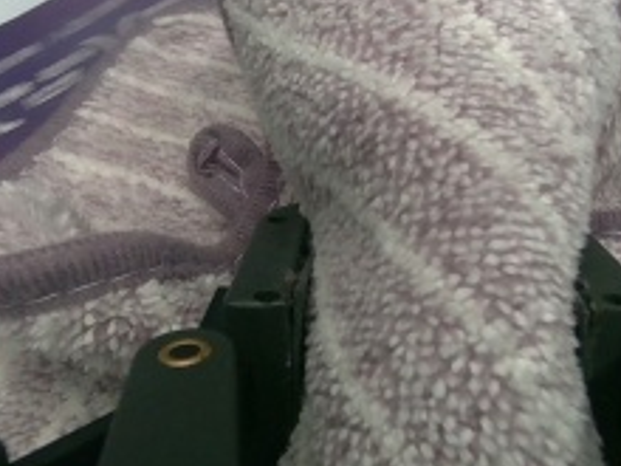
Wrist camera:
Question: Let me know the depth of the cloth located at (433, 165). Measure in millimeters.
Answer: 76 mm

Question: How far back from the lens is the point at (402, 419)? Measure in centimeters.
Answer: 6.6 cm

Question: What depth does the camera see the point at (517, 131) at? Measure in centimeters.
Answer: 7.7 cm

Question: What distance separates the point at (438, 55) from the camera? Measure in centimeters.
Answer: 8.1 cm

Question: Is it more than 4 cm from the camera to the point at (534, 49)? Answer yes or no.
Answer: Yes

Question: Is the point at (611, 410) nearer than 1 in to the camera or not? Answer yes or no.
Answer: No

